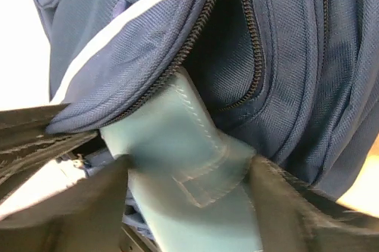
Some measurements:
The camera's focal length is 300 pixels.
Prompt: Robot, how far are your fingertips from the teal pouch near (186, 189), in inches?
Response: 0.7 inches

